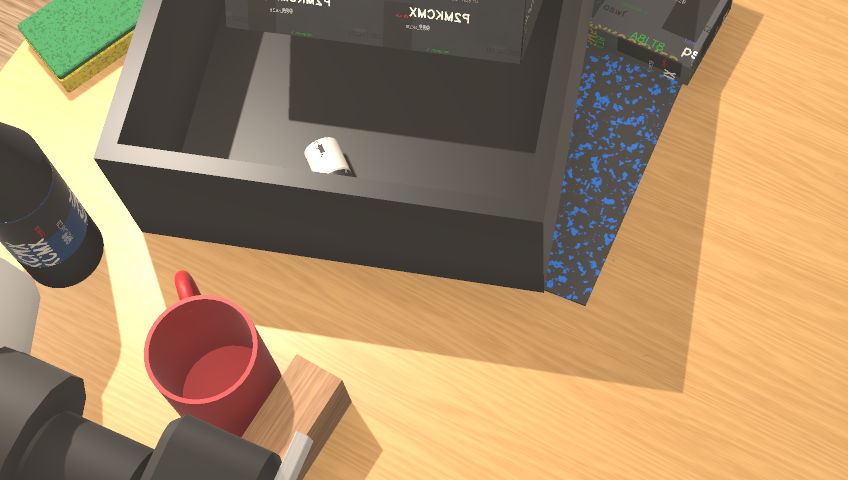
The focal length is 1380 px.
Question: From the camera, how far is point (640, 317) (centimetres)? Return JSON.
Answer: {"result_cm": 96.0}

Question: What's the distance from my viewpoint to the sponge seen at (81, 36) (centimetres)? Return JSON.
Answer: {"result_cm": 106.2}

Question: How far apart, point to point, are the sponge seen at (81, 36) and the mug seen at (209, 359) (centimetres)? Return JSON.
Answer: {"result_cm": 28.1}

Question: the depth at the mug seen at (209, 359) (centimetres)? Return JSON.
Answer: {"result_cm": 97.0}

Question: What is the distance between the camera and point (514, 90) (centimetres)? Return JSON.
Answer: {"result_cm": 103.8}

